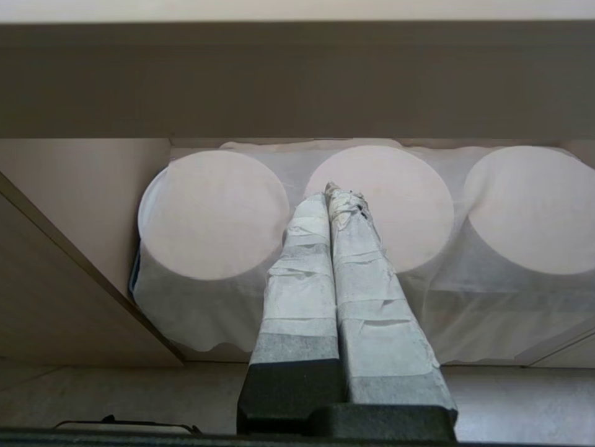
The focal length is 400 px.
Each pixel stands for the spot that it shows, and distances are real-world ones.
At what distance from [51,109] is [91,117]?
1.02 inches

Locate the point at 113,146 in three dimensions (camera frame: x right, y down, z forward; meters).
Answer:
(-0.258, -0.107, 0.553)

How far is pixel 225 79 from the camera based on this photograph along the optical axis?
0.242 m

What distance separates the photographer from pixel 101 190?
51.7cm

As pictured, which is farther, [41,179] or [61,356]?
[61,356]

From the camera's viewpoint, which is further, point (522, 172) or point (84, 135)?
point (522, 172)

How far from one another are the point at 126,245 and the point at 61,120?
0.341 metres

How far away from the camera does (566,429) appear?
865 millimetres

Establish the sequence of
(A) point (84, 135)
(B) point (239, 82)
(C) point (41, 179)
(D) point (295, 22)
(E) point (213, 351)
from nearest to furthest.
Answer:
(D) point (295, 22)
(B) point (239, 82)
(A) point (84, 135)
(C) point (41, 179)
(E) point (213, 351)

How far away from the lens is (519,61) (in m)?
0.228

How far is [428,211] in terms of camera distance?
0.618 meters

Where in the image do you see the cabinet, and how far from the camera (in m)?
(22,235), 0.406 m

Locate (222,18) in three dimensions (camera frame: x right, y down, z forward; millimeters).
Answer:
(-39, -107, 207)

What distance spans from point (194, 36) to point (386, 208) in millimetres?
459

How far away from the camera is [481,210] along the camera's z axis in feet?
2.035

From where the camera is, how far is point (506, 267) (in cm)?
58.2

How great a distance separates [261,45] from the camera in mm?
219

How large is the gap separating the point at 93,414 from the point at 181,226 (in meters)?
0.605
